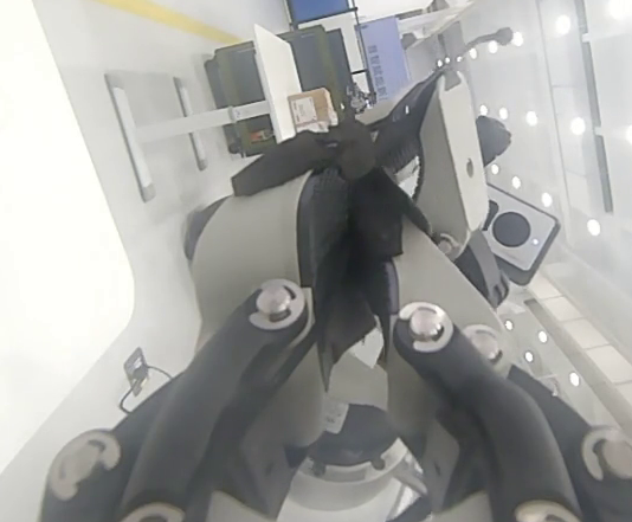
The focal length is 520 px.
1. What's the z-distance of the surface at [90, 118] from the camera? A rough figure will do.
About 1.9 meters.
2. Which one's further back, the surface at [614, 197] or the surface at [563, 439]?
It would be the surface at [614, 197].
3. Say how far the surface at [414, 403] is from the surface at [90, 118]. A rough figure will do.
They're about 2.0 meters apart.
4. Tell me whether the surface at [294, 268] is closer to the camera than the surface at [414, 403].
no
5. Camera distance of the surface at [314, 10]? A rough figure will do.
Roughly 6.2 meters from the viewpoint.
